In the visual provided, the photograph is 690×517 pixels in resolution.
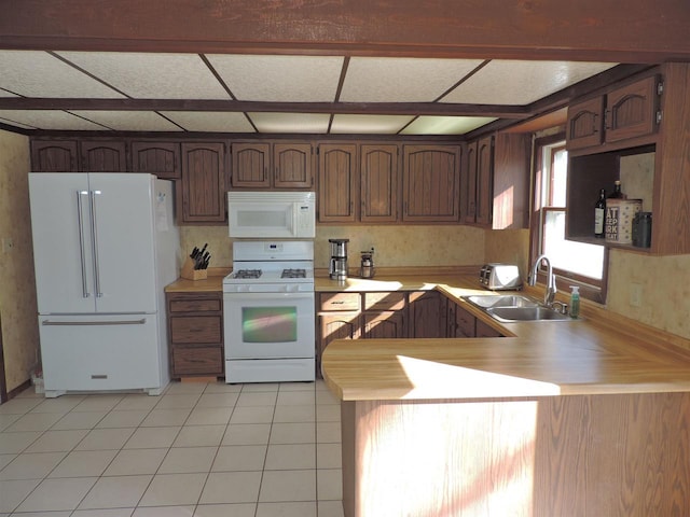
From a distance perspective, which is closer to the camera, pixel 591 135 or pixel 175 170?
pixel 591 135

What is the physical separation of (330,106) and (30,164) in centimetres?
283

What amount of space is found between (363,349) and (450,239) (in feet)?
9.29

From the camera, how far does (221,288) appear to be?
4074 millimetres

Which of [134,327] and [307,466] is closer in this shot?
[307,466]

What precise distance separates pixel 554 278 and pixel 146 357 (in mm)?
3072

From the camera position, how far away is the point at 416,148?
171 inches

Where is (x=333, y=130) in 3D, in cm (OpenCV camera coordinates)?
(-10, -108, 412)

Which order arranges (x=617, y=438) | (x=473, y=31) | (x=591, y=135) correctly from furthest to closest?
(x=591, y=135) > (x=617, y=438) > (x=473, y=31)

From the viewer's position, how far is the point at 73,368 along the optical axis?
3.82 metres

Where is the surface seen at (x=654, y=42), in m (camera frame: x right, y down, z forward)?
(1.06, -0.74, 1.66)

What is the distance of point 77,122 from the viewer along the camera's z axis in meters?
3.66

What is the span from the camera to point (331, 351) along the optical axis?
2.19 metres

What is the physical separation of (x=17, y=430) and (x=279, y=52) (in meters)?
3.21

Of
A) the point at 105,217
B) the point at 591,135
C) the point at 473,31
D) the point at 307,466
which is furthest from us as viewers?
the point at 105,217

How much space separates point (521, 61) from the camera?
210 cm

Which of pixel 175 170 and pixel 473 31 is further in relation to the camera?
pixel 175 170

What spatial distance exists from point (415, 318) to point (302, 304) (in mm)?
968

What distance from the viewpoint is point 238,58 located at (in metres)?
2.06

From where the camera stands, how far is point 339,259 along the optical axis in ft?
14.4

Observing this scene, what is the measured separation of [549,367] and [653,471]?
551 mm

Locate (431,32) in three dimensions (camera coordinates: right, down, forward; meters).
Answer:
(0.28, -0.73, 1.58)

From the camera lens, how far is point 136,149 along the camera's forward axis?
4.18 metres
